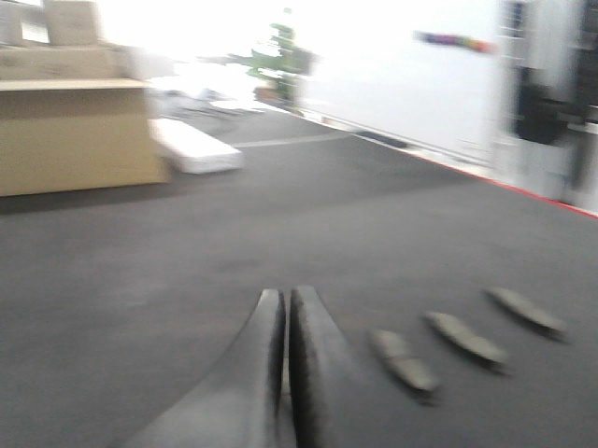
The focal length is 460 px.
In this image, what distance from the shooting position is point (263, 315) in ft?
0.341

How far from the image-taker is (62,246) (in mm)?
791

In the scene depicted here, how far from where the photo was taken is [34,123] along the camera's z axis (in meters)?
0.998

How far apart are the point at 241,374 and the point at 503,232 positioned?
2.888 ft

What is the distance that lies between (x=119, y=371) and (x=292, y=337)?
1.516ft

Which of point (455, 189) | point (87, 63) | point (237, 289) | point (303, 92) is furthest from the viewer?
point (303, 92)

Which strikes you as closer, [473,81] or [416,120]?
[473,81]

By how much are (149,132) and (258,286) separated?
1.926 ft

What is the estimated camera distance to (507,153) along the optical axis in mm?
1286

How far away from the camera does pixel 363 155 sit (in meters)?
1.405

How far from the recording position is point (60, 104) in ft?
3.293

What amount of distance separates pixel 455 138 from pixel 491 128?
0.122 m

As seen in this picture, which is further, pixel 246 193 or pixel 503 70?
pixel 503 70

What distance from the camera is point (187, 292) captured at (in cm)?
65.1

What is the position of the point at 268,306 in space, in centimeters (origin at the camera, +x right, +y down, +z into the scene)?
(-0.4, 2.4, 10.8)

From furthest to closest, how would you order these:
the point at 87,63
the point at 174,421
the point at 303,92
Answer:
1. the point at 303,92
2. the point at 87,63
3. the point at 174,421

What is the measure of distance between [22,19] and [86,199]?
40.0 cm

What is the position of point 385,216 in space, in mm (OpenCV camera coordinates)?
(200, 25, 936)

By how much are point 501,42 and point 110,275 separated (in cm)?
106.6

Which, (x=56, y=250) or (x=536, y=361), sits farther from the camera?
(x=56, y=250)

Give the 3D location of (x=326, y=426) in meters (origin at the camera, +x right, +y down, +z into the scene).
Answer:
(0.006, 0.032, 0.066)

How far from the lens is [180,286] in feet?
2.193

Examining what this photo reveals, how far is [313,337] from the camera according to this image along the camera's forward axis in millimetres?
95
